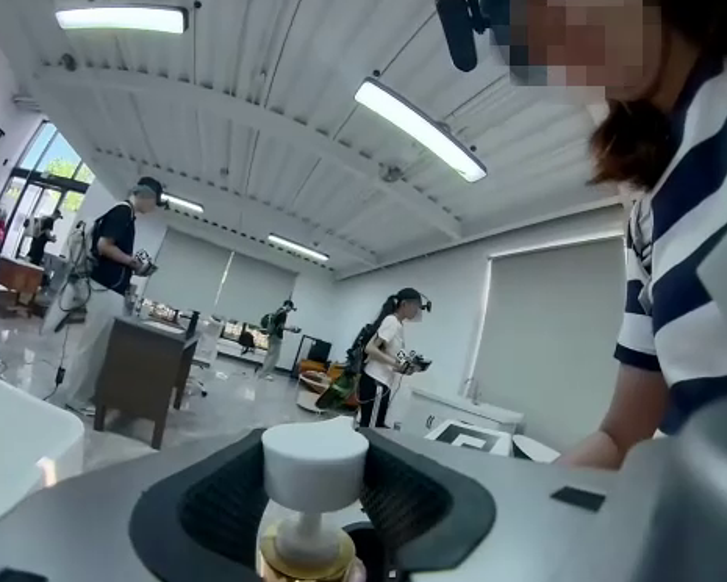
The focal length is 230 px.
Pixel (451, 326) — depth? The depth is 3.021 m.
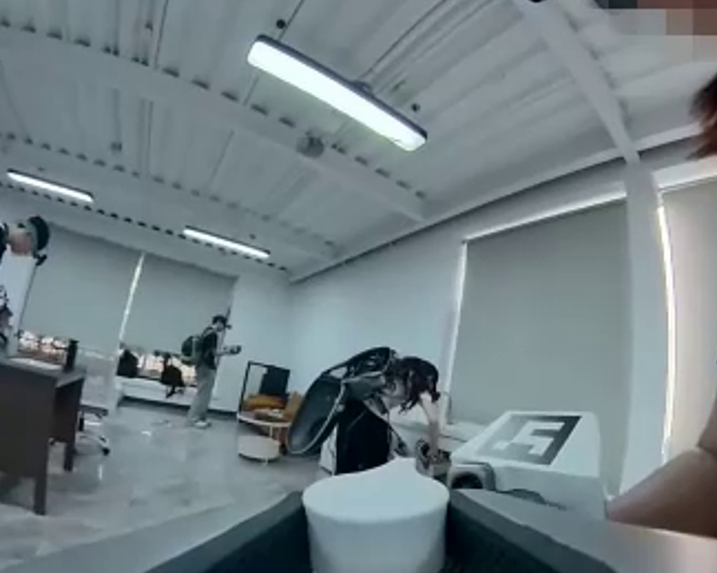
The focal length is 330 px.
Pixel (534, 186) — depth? The depth is 2.618 m.
